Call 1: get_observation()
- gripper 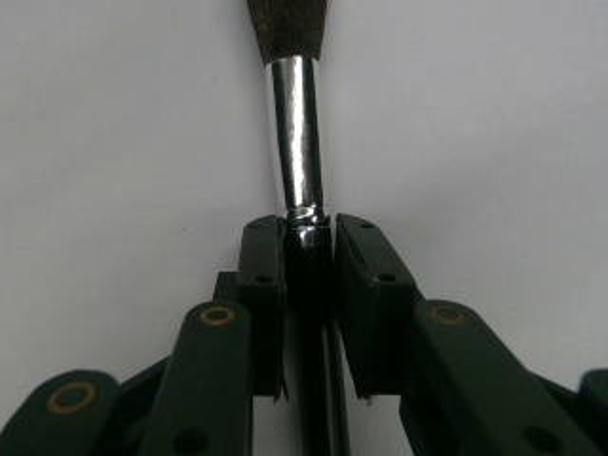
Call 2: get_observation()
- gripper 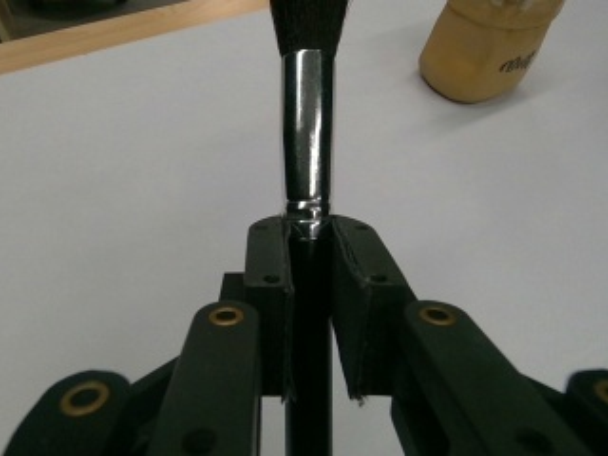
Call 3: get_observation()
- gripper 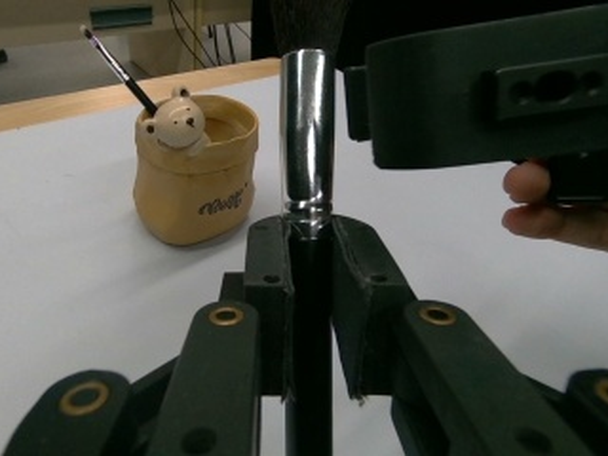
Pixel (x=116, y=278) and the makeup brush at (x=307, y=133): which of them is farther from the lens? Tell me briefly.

That would be pixel (x=116, y=278).

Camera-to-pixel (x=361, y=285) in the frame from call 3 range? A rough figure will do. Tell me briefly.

Roughly 0.07 m.

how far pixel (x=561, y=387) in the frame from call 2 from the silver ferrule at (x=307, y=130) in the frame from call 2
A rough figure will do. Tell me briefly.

About 0.19 m, straight-line.

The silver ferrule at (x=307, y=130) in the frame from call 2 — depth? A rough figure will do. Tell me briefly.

It's 0.09 m away.

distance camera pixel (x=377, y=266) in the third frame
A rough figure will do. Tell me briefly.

Somewhere near 0.08 m.

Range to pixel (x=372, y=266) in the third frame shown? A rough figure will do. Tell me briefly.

Close to 0.08 m.

